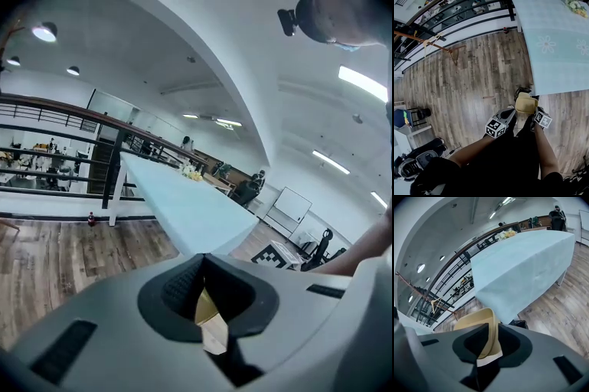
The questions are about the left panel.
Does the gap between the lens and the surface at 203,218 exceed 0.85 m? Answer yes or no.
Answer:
No.
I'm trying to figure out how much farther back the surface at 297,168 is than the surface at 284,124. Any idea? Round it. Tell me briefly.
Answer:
Relative to the surface at 284,124, the surface at 297,168 is further back by 0.7 m.
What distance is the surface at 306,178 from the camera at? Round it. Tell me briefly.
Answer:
The camera is separated from the surface at 306,178 by 3.2 m.
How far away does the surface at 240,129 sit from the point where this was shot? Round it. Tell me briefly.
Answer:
Measured from the camera, the surface at 240,129 is 4.7 m away.
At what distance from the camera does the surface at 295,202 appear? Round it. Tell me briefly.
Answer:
In this image, the depth of the surface at 295,202 is roughly 3.4 m.
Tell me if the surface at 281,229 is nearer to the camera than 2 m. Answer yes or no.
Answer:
No.
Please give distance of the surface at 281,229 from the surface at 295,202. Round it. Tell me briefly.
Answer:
The distance separating the surface at 281,229 and the surface at 295,202 is roughly 1.2 m.
